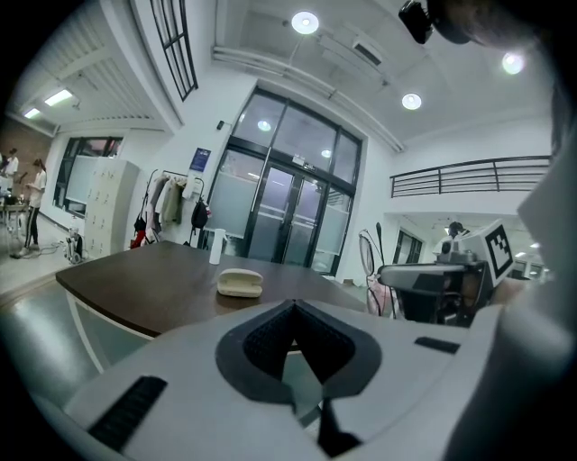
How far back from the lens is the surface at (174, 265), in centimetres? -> 49.6 centimetres
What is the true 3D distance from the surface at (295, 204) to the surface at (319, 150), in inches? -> 63.8 inches
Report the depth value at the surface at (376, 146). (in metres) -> 3.399 metres
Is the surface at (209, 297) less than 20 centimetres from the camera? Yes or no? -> No
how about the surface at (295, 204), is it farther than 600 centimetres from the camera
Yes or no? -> No
